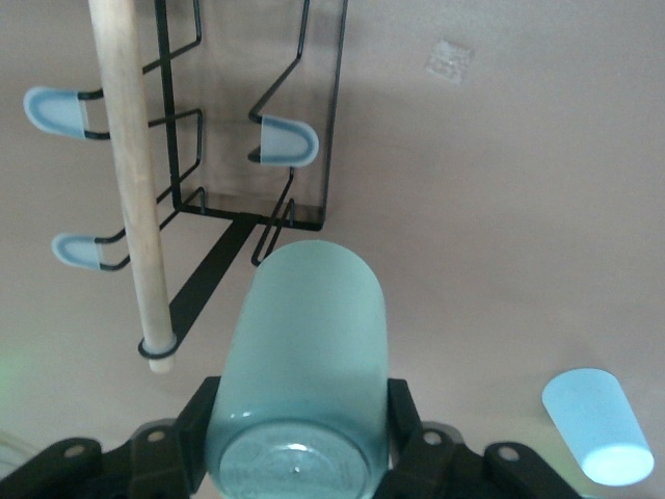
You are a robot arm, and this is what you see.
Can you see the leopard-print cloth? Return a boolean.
False
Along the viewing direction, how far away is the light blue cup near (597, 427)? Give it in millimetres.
359
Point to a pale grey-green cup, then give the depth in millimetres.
(312, 343), 140 millimeters
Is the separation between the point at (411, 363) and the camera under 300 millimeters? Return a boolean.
False
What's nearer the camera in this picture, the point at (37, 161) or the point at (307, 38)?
point at (307, 38)
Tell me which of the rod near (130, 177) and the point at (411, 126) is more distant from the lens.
point at (411, 126)
